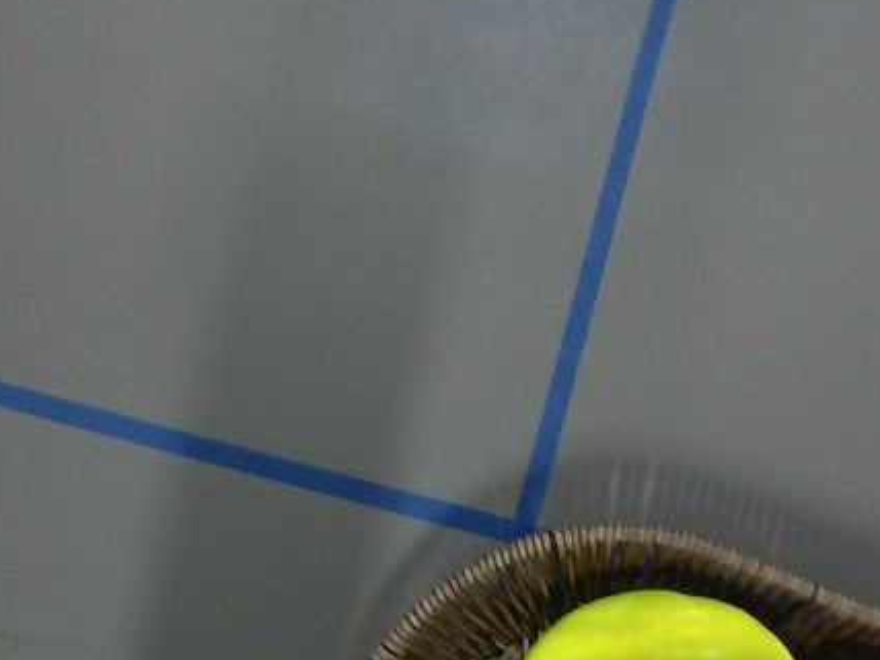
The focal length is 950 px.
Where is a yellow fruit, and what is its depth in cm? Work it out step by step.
Pixel: (650, 642)
Endpoints: (537, 642), (780, 642)
Apparent span = 780 - 537 = 243 px
Real span ≈ 9.1 cm
Distance from the camera = focal length × real span / apparent span = 950 × 9.1 / 243 = 35.6 cm
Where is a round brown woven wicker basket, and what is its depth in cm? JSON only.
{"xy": [463, 642], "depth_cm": 37.7}
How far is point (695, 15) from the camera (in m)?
0.444
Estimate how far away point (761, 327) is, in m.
0.424
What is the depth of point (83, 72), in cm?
43.2
